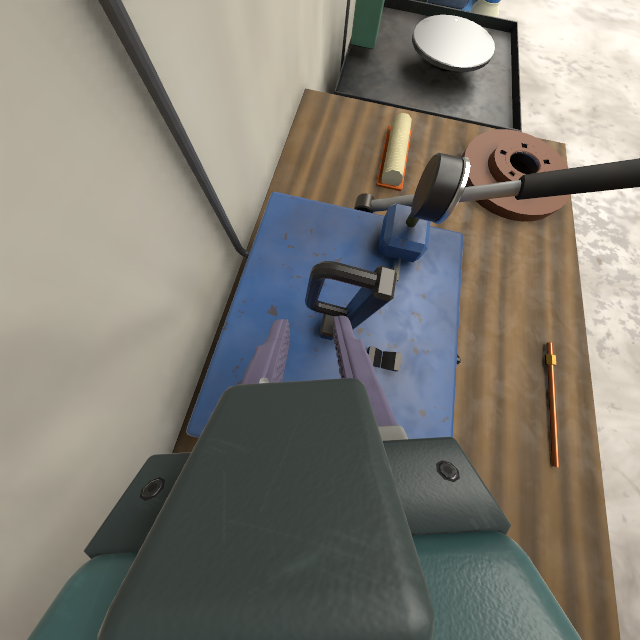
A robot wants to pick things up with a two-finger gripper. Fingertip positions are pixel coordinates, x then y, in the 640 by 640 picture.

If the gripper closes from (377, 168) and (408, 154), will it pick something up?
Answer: Yes

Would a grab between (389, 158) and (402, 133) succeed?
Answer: No

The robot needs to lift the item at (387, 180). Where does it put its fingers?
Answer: [[381, 148], [408, 162]]

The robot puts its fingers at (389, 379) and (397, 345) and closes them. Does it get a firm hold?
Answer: Yes

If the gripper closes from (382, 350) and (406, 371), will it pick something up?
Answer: No

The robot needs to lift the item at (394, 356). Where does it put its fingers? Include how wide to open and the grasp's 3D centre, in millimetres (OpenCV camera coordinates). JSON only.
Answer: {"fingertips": [[389, 382], [395, 341]], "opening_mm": 53, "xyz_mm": [91, 52, 284]}

